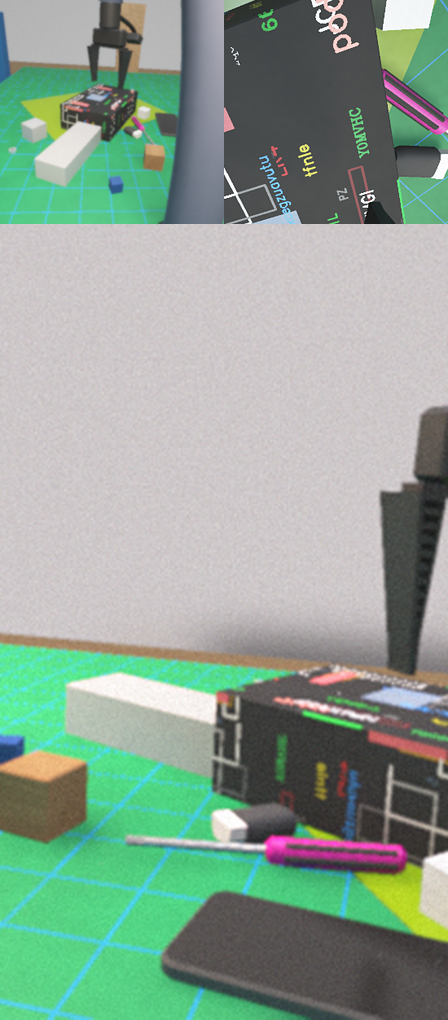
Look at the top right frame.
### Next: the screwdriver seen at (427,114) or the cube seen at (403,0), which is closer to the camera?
the cube

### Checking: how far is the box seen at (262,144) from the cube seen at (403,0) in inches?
~4.4 in

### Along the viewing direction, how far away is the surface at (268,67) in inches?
~5.5 in

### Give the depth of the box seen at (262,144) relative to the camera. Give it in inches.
~6.1 in

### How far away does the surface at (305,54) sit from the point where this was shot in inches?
~5.6 in

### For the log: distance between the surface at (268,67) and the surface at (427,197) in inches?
~8.5 in

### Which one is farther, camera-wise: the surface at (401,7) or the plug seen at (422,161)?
the plug seen at (422,161)

